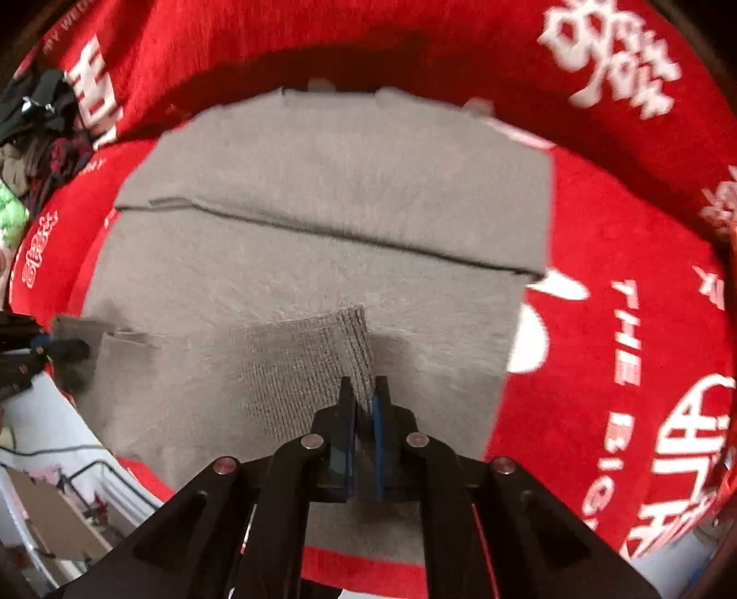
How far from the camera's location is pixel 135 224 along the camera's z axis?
0.693 feet

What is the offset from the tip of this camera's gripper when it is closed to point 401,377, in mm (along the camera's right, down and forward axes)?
(18, -2, 17)

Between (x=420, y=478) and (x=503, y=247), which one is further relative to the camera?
(x=503, y=247)

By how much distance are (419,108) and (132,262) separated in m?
0.311

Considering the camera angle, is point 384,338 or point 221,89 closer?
point 384,338

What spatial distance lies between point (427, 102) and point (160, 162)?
0.955 ft

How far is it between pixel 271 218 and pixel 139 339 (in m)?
0.148

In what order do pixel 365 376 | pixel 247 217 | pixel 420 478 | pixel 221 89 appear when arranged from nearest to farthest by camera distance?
pixel 420 478 → pixel 365 376 → pixel 247 217 → pixel 221 89

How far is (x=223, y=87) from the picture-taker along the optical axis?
264 millimetres

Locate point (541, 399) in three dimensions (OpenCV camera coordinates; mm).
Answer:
(114, 57, 152)

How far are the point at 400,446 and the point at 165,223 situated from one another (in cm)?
26.4

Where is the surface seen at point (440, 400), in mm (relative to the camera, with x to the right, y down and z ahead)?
(40, 47, 142)

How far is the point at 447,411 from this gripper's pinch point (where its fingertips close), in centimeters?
4.7

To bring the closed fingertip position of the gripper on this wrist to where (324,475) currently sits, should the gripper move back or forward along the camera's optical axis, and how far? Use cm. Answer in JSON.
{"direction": "back", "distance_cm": 6.1}

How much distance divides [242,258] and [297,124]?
0.142 meters

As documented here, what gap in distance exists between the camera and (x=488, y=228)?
0.571ft

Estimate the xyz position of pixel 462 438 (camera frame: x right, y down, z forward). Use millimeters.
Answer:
(52, 68, 135)

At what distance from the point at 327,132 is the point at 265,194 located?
3.29 inches

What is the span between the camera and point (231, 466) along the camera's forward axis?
6.3 centimetres

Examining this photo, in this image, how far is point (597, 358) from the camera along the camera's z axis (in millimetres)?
155

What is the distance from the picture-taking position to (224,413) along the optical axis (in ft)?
0.500

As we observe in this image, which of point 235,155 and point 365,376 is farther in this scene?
point 235,155

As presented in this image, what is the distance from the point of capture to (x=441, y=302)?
0.164 meters

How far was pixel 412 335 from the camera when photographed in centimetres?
15.6

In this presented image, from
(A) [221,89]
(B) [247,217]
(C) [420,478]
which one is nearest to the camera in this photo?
(C) [420,478]

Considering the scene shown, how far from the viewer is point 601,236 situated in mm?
186

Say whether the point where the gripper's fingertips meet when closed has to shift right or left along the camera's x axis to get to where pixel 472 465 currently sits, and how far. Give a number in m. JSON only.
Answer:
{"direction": "right", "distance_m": 0.030}
